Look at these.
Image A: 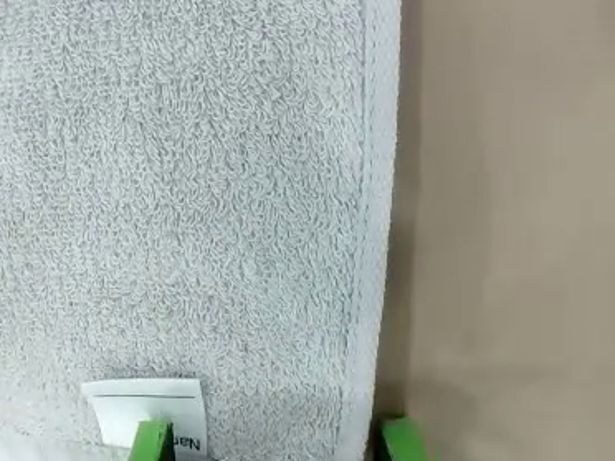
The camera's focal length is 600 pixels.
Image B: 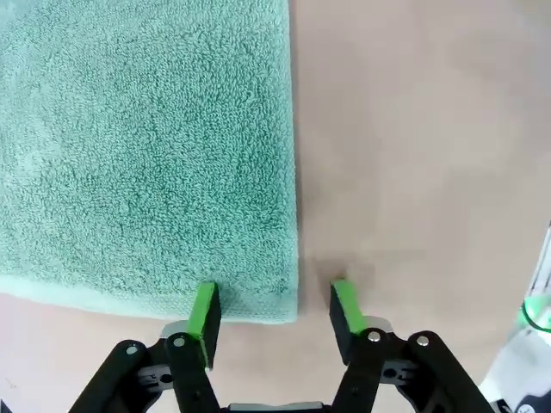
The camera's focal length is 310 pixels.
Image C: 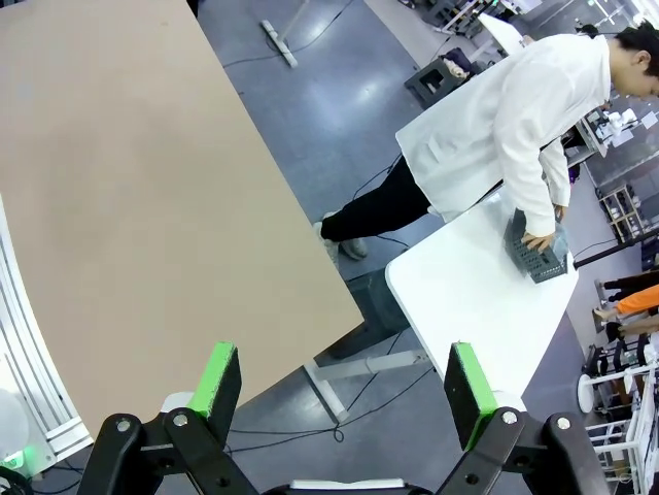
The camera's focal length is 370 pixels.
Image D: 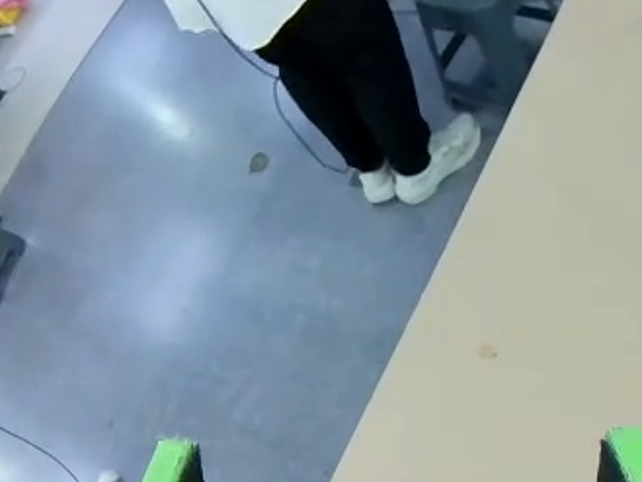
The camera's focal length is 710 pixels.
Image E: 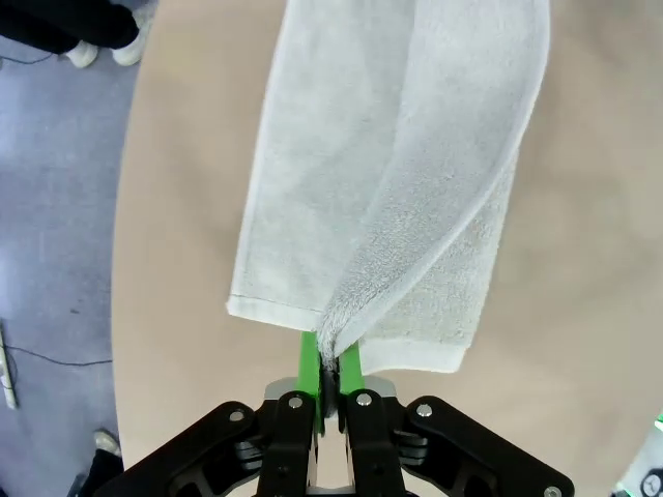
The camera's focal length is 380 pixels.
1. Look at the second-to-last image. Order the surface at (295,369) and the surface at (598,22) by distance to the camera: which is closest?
surface at (598,22)
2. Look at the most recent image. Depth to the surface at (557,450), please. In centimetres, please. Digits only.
29.8
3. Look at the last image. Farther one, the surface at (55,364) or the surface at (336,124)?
surface at (55,364)
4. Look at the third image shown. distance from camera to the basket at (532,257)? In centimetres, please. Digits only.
120.4
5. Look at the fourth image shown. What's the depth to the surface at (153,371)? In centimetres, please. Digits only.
217.6
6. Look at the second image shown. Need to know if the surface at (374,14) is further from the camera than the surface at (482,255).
no
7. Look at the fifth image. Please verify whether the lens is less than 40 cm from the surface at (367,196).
yes
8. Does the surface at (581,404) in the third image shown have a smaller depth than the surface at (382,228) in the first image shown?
no
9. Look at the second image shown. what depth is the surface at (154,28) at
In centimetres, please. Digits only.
10.8
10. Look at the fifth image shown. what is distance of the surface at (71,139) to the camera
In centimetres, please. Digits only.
105.7
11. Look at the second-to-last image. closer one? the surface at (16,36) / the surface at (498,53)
surface at (498,53)
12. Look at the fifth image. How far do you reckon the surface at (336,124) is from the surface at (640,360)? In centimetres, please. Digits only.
37.2
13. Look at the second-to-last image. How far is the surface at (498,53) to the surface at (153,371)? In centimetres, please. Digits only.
139.8
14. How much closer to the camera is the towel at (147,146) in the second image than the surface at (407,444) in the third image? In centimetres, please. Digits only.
165.5
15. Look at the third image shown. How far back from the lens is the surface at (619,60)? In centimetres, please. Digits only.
75.8
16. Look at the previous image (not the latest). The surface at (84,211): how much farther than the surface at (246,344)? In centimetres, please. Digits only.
72.6
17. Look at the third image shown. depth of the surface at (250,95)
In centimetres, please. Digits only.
207.1
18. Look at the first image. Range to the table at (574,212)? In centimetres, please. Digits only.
12.8
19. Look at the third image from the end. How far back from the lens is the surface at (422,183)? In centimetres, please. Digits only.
123.0
